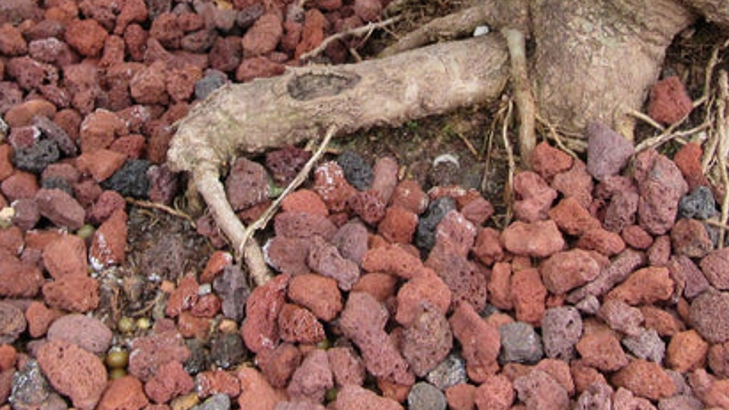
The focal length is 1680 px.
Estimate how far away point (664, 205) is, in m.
0.393
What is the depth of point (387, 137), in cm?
42.0
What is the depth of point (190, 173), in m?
0.399
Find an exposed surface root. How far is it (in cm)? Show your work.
Location: (327, 114)
Endpoints: (174, 167), (508, 47)
Span in pixels = sqrt((508 - 174)^2 + (167 - 47)^2) = 355 px
True span: about 8.5 cm
Depth = focal length * true span / span in pixels = 1680 * 8.5 / 355 = 40.2 cm
